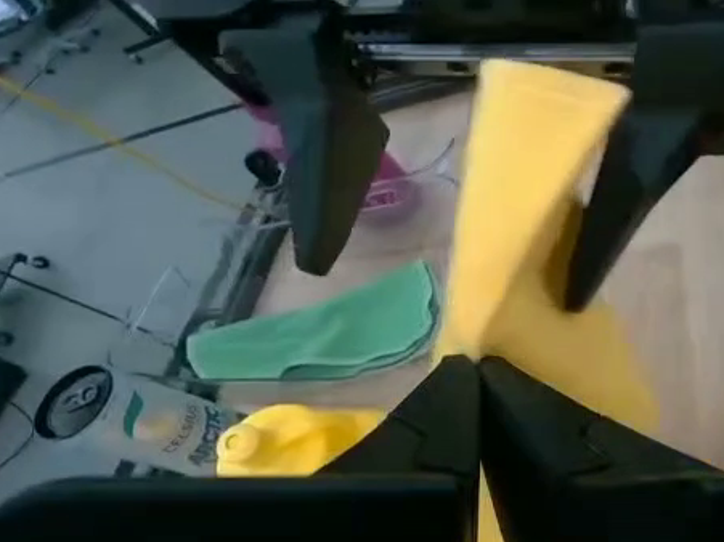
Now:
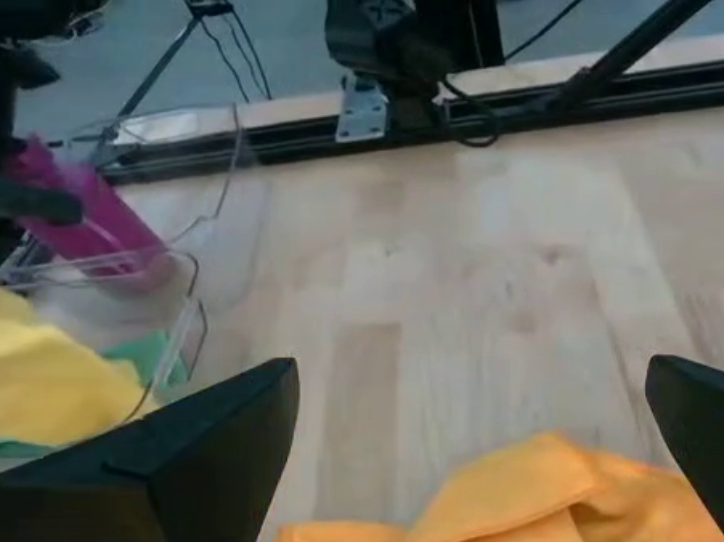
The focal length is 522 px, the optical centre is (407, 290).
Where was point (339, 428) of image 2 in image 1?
hidden
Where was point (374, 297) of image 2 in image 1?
hidden
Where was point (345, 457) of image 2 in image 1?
hidden
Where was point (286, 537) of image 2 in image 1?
hidden
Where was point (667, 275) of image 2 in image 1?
out of view
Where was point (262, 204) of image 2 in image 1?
hidden
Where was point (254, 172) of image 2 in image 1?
hidden
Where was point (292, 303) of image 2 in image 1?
hidden
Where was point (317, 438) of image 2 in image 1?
hidden
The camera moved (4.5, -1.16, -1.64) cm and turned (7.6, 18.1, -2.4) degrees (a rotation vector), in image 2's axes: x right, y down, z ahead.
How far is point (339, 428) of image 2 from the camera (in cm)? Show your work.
Same point in image 1: hidden, so can't triangulate
Estimated depth ≈ 36.9 cm
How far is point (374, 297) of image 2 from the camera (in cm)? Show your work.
Same point in image 1: hidden, so can't triangulate
Estimated depth ≈ 44.3 cm
